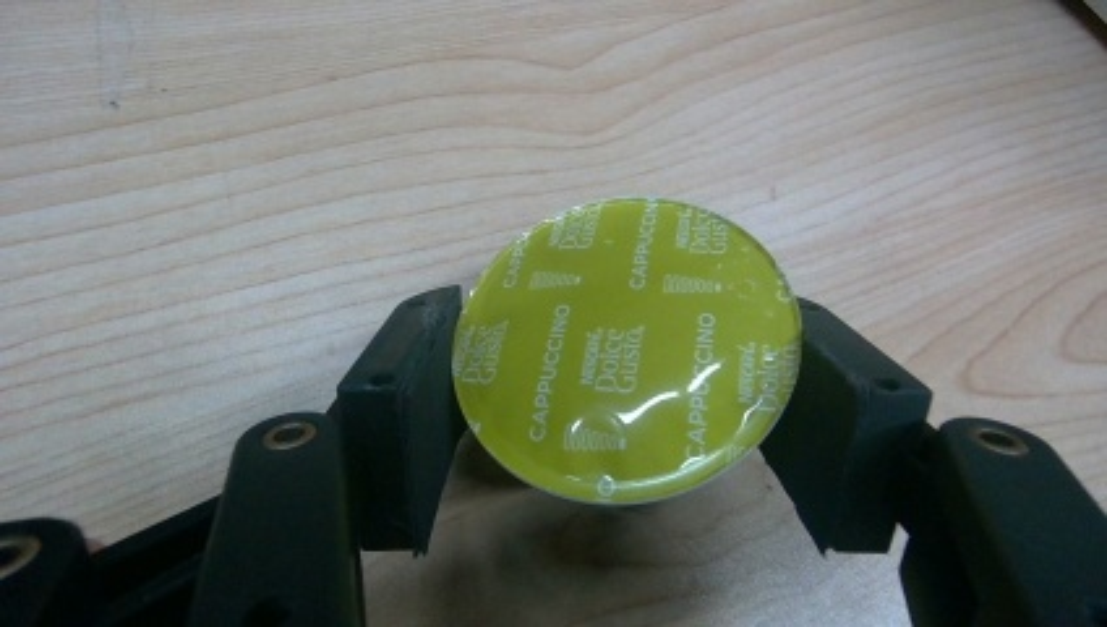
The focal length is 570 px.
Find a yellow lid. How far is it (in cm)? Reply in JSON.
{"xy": [627, 335], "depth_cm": 8.4}
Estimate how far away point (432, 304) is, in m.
0.093
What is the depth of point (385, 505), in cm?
7.5
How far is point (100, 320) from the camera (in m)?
0.120
